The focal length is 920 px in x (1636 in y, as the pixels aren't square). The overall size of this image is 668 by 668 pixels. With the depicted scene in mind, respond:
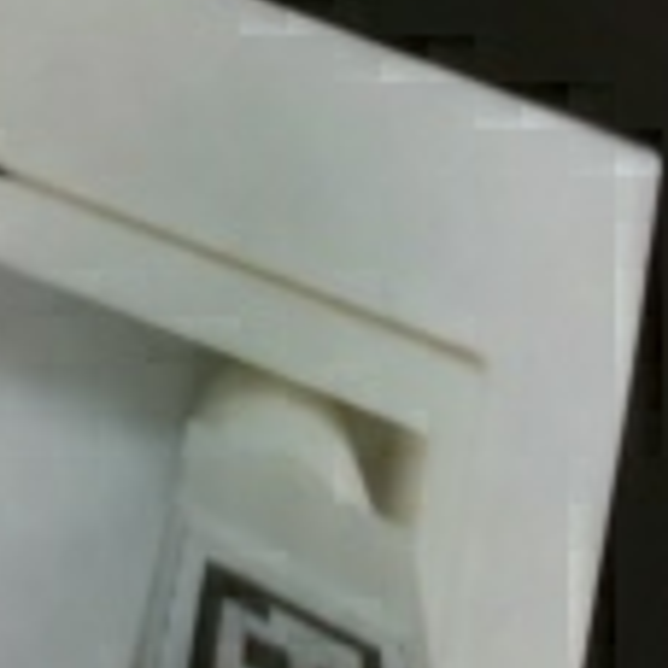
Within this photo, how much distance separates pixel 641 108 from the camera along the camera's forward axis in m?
0.163

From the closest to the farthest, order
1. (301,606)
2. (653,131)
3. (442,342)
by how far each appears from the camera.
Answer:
(301,606) < (442,342) < (653,131)

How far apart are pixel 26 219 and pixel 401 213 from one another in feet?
0.172

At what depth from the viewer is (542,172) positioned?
135 millimetres

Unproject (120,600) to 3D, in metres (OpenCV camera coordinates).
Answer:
(-0.037, 0.026, 0.158)

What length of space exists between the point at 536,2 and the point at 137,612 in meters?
0.089

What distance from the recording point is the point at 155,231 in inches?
5.05

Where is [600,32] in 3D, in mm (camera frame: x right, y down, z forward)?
(44, -28, 161)

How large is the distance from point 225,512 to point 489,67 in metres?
0.067

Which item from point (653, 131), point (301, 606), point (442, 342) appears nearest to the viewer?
point (301, 606)

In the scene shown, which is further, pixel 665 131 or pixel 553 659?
pixel 665 131

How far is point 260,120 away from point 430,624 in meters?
0.049

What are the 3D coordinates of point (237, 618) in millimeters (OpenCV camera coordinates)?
(-11, 19, 108)

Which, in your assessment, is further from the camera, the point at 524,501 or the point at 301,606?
the point at 524,501

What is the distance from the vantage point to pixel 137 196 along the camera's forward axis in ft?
0.419

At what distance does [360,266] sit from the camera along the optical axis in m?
0.132

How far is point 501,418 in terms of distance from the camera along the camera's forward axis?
13.7 cm

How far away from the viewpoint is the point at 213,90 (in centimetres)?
12.8

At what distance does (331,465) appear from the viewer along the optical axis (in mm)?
135

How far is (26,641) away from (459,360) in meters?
0.080

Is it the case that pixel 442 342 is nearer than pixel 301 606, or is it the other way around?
pixel 301 606

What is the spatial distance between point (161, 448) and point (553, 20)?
7.8 centimetres

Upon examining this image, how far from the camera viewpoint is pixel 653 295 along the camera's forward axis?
16.6 cm
